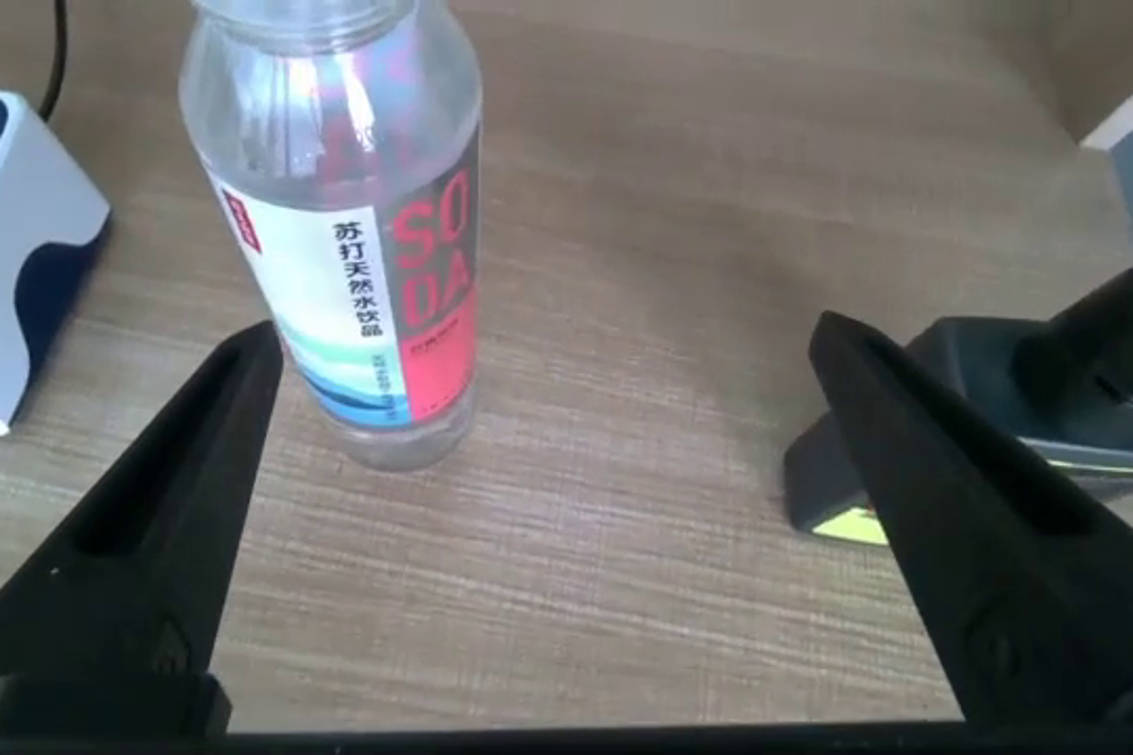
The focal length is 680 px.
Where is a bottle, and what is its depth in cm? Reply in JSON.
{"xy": [355, 231], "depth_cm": 12.4}
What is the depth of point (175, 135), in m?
0.325
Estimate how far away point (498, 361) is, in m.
0.273
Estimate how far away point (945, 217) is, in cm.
30.9
